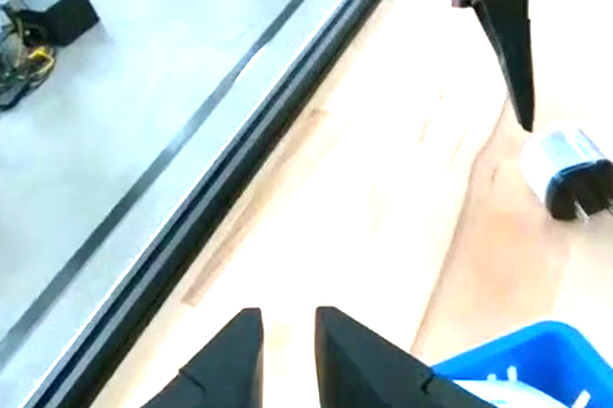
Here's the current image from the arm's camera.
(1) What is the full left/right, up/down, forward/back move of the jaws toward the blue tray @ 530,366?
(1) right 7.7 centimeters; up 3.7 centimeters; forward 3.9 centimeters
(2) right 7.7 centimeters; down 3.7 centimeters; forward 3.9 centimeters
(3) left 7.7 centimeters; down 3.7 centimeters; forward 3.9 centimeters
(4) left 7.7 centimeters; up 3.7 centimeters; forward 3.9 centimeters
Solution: (2)
